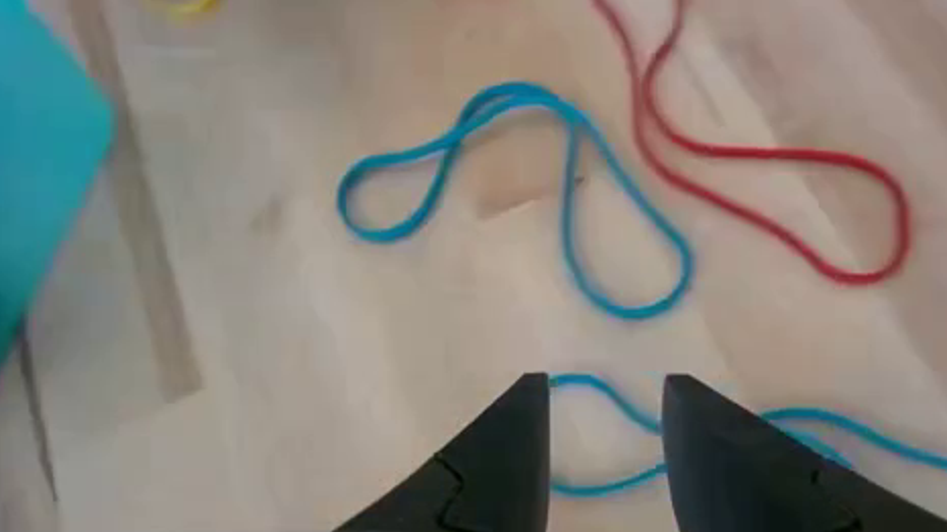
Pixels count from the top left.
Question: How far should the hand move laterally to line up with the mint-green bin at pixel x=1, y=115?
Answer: Left: 15.0 centimeters

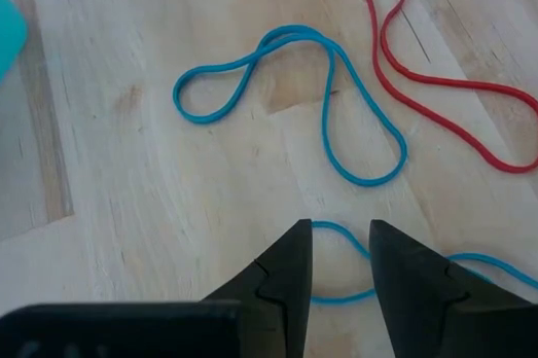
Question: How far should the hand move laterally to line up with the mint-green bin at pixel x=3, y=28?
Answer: Left: 14.6 centimeters

